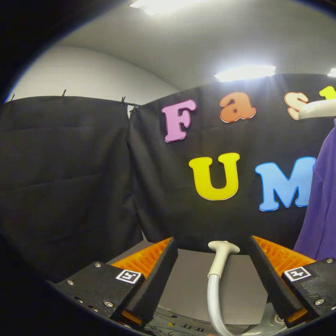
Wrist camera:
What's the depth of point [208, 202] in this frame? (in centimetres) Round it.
90 centimetres
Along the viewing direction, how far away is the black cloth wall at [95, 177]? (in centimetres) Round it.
92 centimetres
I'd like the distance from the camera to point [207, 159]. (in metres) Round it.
0.91 metres
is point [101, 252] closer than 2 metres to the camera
yes
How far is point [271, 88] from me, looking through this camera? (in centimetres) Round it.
67 centimetres
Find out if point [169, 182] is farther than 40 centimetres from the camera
yes
